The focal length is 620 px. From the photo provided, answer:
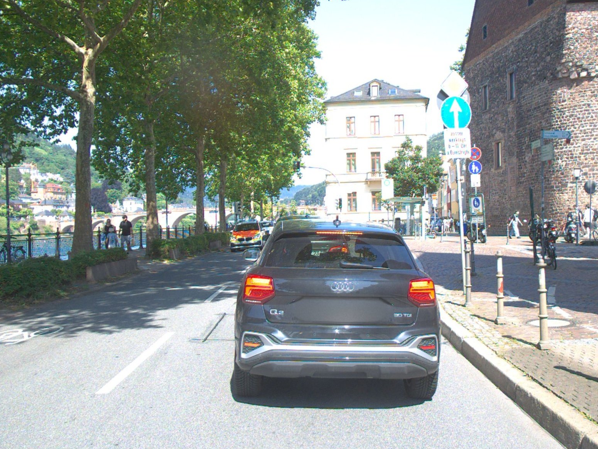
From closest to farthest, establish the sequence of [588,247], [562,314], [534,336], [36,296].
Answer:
[534,336]
[562,314]
[36,296]
[588,247]

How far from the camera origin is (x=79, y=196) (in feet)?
62.0

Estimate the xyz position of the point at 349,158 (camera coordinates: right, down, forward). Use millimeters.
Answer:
(5654, -6947, 68995)

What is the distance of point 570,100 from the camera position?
128ft

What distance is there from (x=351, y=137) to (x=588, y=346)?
6331cm

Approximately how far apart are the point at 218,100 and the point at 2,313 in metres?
25.2

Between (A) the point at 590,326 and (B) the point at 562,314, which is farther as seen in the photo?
(B) the point at 562,314

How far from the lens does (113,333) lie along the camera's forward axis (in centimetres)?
893

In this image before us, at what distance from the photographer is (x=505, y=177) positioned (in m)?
46.9

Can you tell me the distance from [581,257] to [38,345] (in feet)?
56.1

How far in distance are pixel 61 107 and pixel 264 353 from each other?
76.6 ft

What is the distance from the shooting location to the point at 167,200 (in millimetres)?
52042

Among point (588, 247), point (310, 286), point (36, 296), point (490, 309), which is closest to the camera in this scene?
point (310, 286)

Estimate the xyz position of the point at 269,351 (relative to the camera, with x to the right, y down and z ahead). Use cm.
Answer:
(-23, 94, 487)

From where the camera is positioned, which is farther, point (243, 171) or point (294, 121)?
point (243, 171)

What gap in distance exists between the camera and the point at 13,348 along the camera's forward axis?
825 centimetres

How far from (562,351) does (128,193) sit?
37403 mm

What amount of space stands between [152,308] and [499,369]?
702cm

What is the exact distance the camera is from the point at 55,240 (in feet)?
81.1

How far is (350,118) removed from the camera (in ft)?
227

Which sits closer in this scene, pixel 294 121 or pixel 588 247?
pixel 588 247

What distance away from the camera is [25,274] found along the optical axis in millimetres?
12618

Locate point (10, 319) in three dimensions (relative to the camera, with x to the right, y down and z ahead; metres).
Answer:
(-5.07, 1.59, 11.12)
